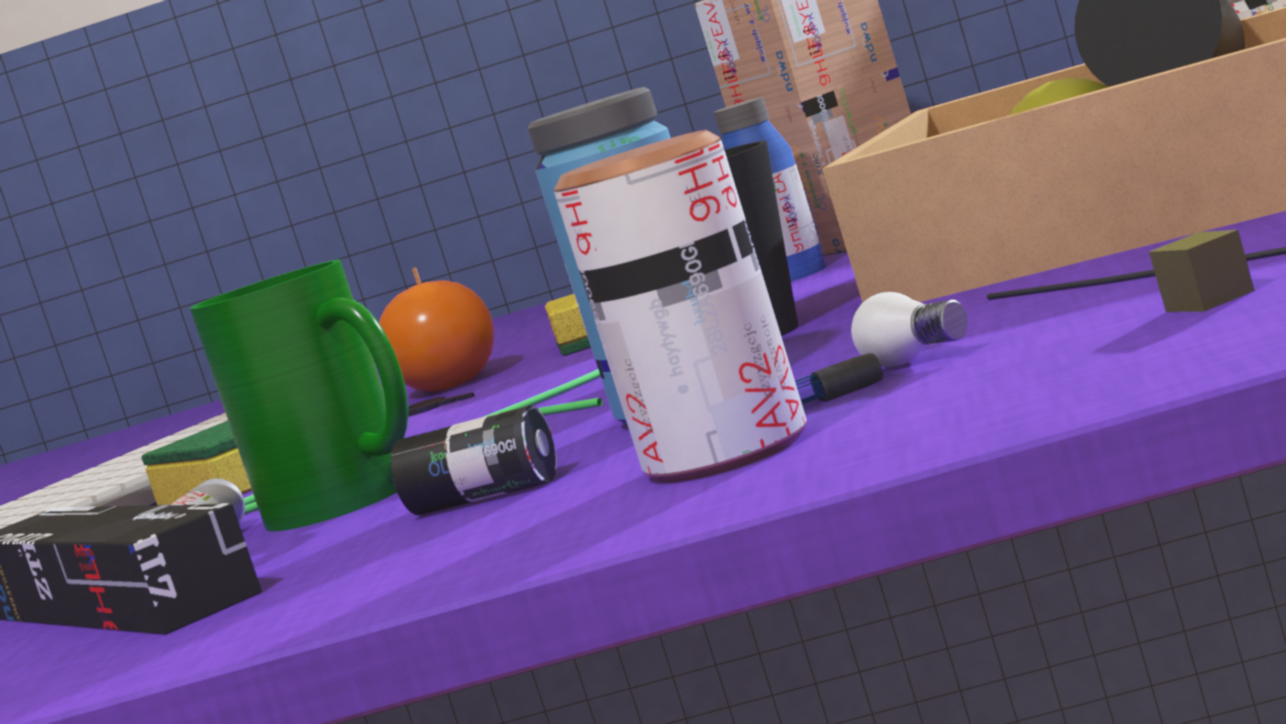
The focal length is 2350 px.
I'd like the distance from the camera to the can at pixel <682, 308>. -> It's about 86.4 cm away.
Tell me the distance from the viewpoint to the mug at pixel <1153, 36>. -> Estimated at 115.4 cm.
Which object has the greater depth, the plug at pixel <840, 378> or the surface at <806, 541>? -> I'd go with the plug at pixel <840, 378>.
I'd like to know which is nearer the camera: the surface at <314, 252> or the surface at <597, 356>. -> Going with the surface at <597, 356>.
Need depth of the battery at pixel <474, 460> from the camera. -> Looks like 95.8 cm.
